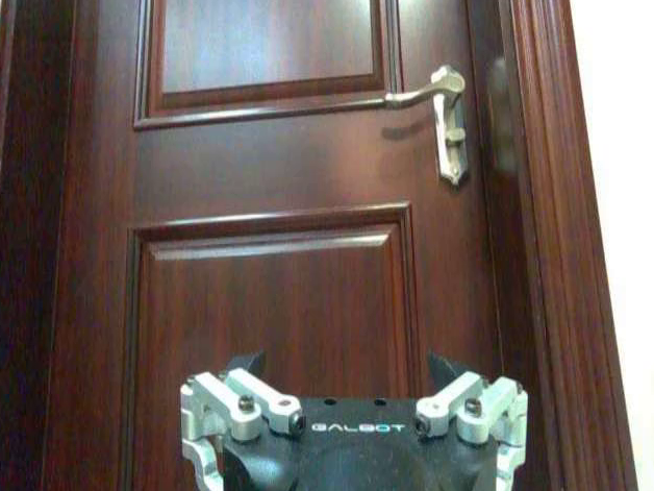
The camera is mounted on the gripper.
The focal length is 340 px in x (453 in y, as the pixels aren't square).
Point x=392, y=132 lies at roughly 531 millimeters from the camera.
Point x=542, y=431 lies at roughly 380 millimeters from the camera.
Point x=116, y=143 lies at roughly 559 millimeters from the camera.
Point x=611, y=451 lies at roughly 348 millimeters from the camera.
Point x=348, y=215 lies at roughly 519 millimeters from the camera.
